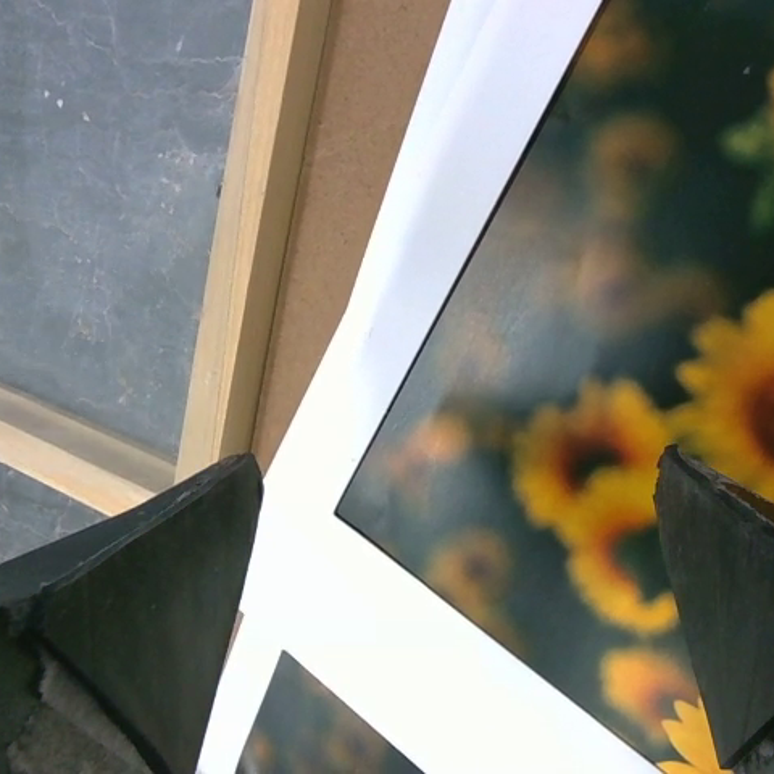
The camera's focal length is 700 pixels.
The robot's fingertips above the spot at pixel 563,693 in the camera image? yes
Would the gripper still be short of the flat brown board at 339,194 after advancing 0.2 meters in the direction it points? no
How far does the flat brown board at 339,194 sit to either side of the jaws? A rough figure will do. 0.03 meters to the left
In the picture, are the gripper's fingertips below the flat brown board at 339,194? yes
